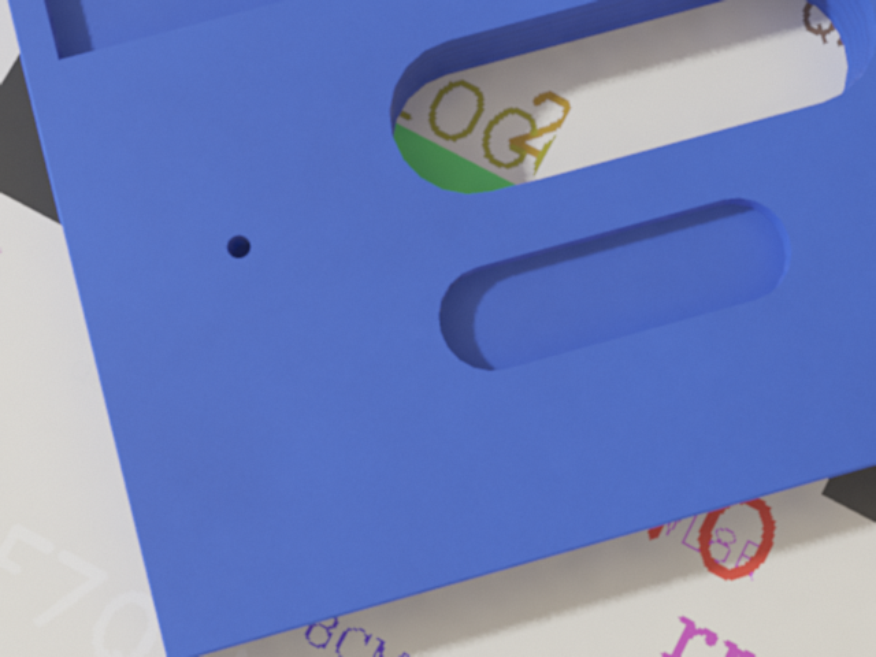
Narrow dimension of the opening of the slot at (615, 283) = 1.8 centimeters
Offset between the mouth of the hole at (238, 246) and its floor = 0.8 centimeters
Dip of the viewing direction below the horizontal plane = 81°
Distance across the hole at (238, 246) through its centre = 0.4 centimeters
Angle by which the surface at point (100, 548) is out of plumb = 90°
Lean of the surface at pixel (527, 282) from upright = 90°
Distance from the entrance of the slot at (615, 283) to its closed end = 0.4 centimeters
